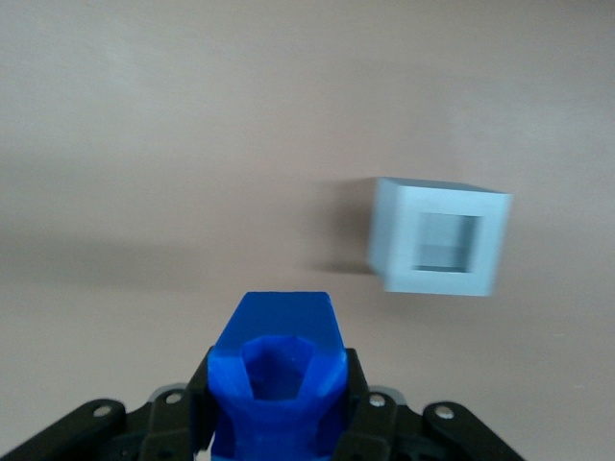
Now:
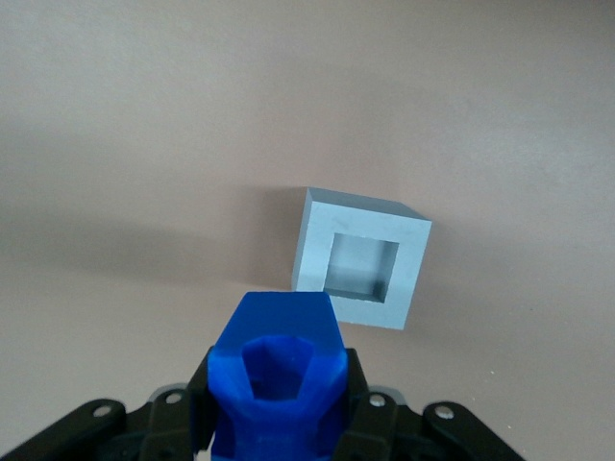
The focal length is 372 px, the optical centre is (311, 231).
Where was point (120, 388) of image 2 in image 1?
hidden
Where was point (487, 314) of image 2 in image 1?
[551, 280]
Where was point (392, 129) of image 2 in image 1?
[452, 115]
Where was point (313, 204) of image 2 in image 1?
[399, 188]
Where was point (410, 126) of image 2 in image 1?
[469, 111]
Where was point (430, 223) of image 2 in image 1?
[508, 195]
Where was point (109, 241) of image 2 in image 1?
[201, 243]
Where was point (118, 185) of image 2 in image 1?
[208, 191]
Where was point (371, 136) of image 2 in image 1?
[434, 124]
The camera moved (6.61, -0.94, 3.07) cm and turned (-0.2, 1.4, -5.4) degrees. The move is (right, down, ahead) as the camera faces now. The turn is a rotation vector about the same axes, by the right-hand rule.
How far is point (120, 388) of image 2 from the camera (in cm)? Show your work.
Same point in image 1: hidden, so can't triangulate
Estimated depth ≈ 37.9 cm
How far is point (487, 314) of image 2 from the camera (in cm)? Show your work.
Same point in image 1: (551, 280)
Lens distortion: small
Corrected for the turn = (551, 280) rotated by (0.2, -1.4, 5.4) degrees = (533, 300)
Shift in x = 533 - 487 = 46 px
Pixels from centre = 533 - 311 = 222 px
Depth = (focal length · move right - pixels from centre · move ahead) / shift = (372 · 6.61 - 222 · 3.07) / 46 = (2458.92 - 681.54) / 46 = 1777.38 / 46 = 38.6 cm
